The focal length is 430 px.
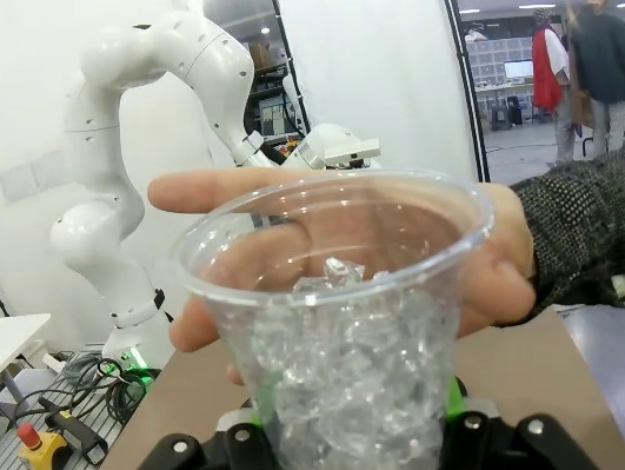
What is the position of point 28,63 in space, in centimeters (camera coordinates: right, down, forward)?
(-145.9, -88.6, 168.7)

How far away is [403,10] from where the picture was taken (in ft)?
6.452

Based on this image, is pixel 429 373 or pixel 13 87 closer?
pixel 429 373

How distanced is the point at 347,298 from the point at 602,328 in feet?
6.999

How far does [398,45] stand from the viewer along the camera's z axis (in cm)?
202.3

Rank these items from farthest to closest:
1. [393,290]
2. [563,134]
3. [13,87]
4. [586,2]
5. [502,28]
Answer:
[502,28], [563,134], [586,2], [13,87], [393,290]

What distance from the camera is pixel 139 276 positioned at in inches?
31.42

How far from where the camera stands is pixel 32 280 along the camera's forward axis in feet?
7.013

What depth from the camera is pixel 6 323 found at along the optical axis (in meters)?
1.042

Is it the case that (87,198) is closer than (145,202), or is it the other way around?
(87,198)

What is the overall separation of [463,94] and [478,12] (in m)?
4.024

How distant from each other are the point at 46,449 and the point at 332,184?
766 mm

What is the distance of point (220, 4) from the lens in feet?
14.277

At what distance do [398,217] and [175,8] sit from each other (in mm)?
1883

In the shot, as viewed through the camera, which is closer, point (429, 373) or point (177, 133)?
point (429, 373)

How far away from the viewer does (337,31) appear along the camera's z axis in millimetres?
2033

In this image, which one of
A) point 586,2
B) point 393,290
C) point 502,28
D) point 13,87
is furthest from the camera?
point 502,28

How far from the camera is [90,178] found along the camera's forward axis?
2.314ft

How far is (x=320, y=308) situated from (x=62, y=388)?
1.017 meters

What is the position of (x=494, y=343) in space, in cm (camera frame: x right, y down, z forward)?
(23.2, 13.7, 48.9)

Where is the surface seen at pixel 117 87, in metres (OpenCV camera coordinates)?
(-0.330, -0.249, 0.630)

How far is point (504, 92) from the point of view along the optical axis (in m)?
5.302

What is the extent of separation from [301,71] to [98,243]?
5.574 feet
